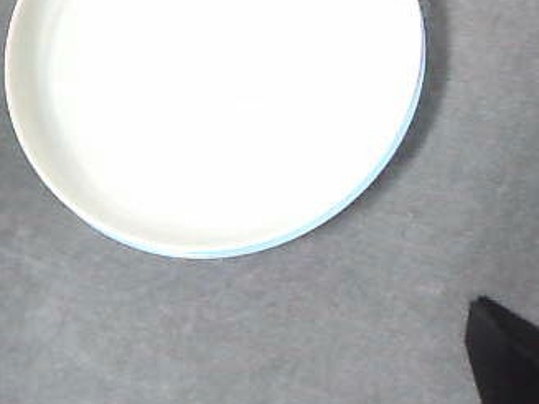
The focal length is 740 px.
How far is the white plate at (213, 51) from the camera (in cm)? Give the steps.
True span ≈ 21.3 cm
Opposite edges: (5, 58), (424, 58)
Span in pixels = 424 − 5 = 419 px
Distance = focal length × true span / span in pixels = 740 × 21.3 / 419 = 37.6 cm
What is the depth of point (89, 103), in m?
0.385
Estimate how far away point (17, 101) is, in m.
0.385
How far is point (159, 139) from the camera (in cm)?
37.2
